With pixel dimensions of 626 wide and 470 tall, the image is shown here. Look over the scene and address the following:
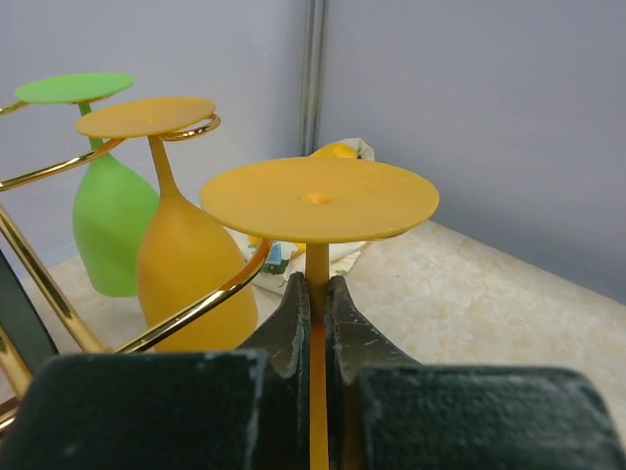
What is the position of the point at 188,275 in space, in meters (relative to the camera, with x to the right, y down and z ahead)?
(-0.079, 0.026, 0.246)

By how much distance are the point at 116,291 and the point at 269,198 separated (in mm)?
272

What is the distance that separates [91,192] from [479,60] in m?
0.549

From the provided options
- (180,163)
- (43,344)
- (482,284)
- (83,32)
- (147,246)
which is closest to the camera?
(43,344)

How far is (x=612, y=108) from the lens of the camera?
1.620 feet

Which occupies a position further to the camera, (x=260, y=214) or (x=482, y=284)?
(x=482, y=284)

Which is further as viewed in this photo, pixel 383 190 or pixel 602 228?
pixel 602 228

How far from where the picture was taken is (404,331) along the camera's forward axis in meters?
0.458

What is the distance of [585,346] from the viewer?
45.7cm

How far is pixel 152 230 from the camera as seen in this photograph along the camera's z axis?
0.248 metres

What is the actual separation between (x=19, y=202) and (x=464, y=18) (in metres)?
0.651

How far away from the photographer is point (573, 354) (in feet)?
1.462

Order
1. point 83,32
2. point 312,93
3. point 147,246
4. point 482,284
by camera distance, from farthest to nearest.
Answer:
point 312,93 > point 482,284 > point 83,32 > point 147,246

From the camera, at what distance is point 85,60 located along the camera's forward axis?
468 mm

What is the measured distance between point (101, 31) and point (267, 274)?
0.357 metres

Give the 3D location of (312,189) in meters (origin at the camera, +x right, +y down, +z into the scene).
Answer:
(0.000, -0.015, 0.128)

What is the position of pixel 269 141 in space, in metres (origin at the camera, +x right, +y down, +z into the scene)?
(-0.085, -0.184, 0.767)

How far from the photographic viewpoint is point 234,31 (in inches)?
23.93

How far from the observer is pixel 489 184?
63.7 centimetres

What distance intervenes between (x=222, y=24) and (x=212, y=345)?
1.683 ft

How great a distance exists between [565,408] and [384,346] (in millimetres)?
52

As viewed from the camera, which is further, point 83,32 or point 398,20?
point 398,20

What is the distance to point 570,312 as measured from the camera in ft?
1.648
